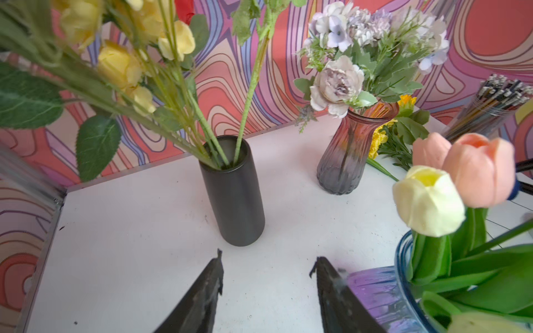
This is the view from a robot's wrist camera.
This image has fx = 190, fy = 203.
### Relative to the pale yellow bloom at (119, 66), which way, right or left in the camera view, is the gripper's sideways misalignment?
Right

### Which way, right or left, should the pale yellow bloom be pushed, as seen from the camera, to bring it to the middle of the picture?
Right

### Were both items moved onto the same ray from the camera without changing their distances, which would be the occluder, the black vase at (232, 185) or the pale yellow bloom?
The pale yellow bloom

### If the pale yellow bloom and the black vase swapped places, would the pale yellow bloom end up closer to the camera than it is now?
No

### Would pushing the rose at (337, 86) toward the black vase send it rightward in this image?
No

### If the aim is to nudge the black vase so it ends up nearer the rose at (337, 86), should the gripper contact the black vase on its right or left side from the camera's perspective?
Left

